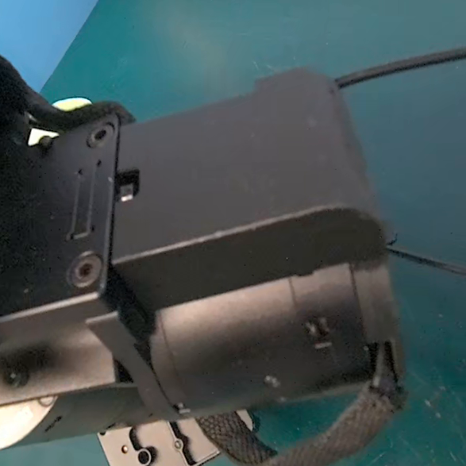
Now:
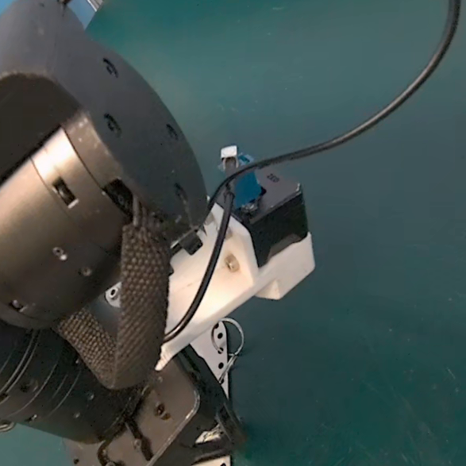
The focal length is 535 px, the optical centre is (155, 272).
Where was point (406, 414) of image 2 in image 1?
[456, 409]
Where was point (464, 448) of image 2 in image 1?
out of view
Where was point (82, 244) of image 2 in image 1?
moved
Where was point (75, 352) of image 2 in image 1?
moved
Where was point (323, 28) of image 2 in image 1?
out of view
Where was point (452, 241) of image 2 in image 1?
out of view
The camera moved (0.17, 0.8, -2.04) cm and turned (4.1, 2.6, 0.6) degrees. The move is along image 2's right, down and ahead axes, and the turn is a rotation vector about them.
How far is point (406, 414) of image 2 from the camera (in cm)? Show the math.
Match in image 1: (456, 409)
Lens distortion: small, but non-square pixels can throw off triangulation
Depth ≈ 25.9 cm
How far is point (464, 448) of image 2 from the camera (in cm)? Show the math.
Match in image 1: out of view, so can't triangulate
Depth ≈ 23.7 cm
